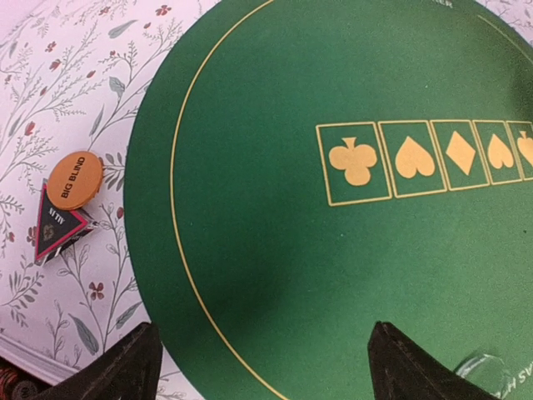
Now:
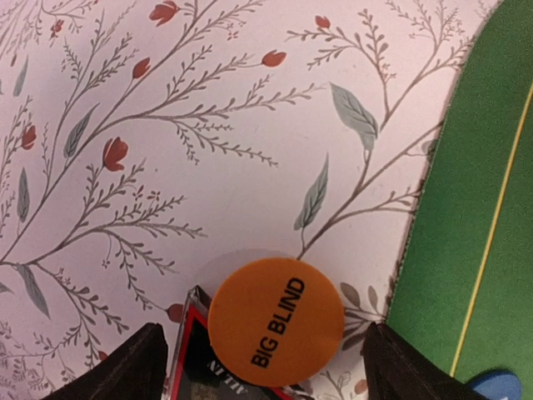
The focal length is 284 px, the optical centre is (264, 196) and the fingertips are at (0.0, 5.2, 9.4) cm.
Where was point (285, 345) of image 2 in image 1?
[75, 185]
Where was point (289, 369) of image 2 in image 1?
[76, 196]
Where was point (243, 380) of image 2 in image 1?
[58, 207]
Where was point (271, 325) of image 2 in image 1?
[70, 178]
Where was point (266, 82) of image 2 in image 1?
[86, 84]
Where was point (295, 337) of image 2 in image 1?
[79, 181]
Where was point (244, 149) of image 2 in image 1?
[75, 111]
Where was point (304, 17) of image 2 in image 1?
[106, 53]
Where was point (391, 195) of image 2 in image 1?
[127, 111]
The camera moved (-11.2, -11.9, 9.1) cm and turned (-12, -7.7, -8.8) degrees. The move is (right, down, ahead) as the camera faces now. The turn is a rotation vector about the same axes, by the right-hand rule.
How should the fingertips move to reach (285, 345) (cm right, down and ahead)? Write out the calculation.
In image 1: (75, 185)
Lens distortion: too large to triangulate
Depth ~ 9.0 cm
Right of the camera ~ 0.7 cm
Down from the camera ~ 5.2 cm
From the fingertips = (right, down, depth) - fingertips = (0.7, 5.2, 9.0) - (0.0, 5.2, 9.4) = (0.7, 0.0, -0.4) cm
Between the fingers? yes
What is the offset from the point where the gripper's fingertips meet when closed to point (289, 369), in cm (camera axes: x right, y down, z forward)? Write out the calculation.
In image 1: (76, 196)
Lens distortion: too large to triangulate
Depth ~ 8.8 cm
Right of the camera ~ 0.9 cm
Down from the camera ~ 6.1 cm
From the fingertips = (right, down, depth) - fingertips = (0.9, 6.1, 8.8) - (0.0, 5.2, 9.4) = (0.9, 0.9, -0.6) cm
Between the fingers? yes
